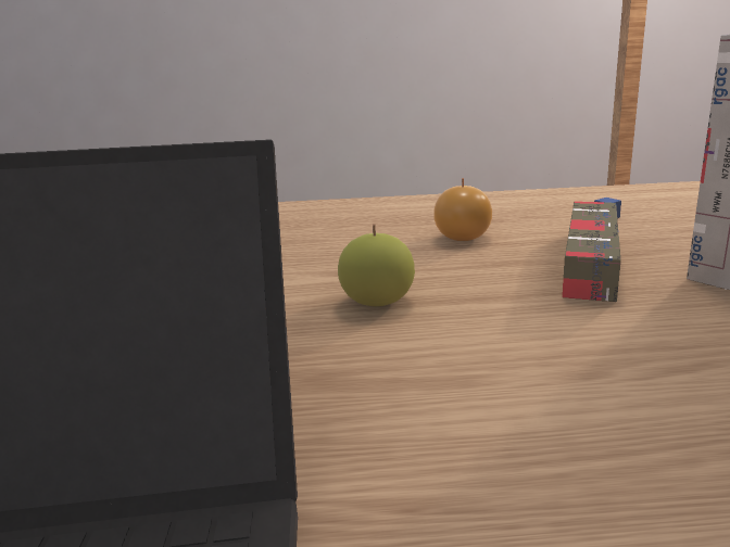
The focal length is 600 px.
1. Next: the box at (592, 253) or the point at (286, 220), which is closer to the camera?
Going with the box at (592, 253).
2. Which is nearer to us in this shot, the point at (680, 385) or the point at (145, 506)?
Going with the point at (145, 506).
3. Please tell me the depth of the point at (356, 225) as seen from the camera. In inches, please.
Maybe 31.2 inches.
